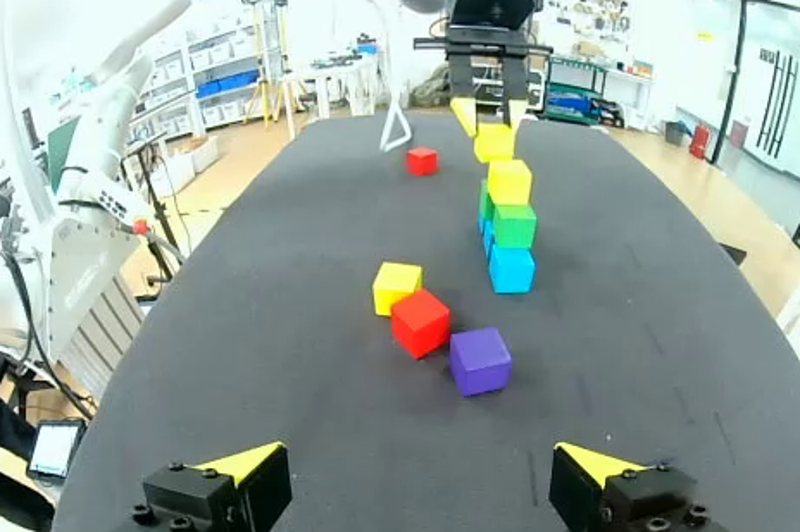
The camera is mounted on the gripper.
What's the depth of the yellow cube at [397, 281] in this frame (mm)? 265 mm
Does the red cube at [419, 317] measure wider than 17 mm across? yes
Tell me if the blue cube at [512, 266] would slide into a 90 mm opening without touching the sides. yes
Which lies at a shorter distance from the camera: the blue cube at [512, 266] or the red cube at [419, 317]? the red cube
